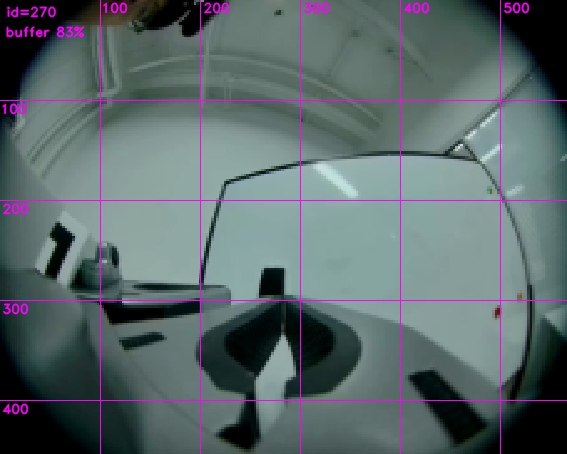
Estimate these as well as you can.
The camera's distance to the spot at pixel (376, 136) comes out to 1.6 metres.
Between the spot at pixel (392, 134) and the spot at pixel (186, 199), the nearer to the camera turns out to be the spot at pixel (186, 199).
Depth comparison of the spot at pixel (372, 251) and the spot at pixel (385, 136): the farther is the spot at pixel (385, 136).
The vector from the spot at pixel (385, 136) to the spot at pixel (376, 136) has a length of 0.2 metres.
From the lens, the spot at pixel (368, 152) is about 1.8 metres away.
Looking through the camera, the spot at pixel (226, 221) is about 0.4 metres away.
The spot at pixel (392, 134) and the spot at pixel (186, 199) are 2.5 metres apart.
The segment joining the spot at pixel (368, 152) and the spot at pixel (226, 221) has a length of 2.4 metres.
